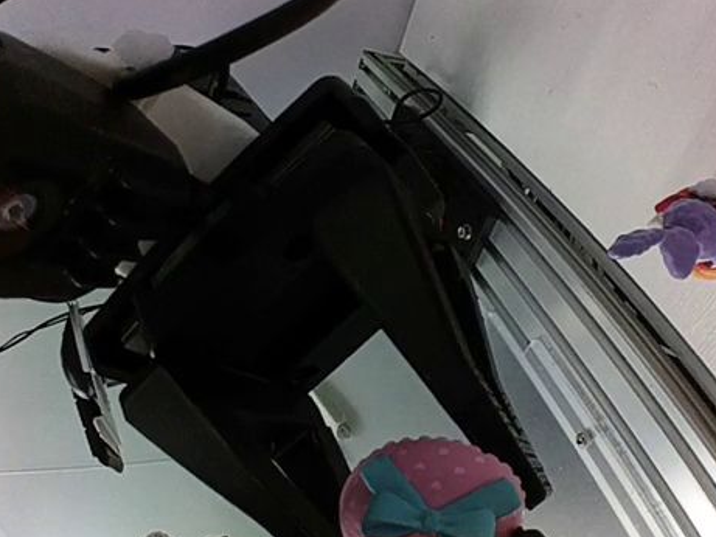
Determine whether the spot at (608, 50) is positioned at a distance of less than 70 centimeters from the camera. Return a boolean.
True

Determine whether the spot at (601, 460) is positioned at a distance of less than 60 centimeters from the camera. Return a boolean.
True

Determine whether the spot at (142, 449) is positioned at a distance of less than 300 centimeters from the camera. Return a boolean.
True

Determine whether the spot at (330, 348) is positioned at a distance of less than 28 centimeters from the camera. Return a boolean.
True

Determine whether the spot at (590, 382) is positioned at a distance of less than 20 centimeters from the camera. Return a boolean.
False

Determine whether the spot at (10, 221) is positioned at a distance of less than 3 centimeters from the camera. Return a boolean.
False

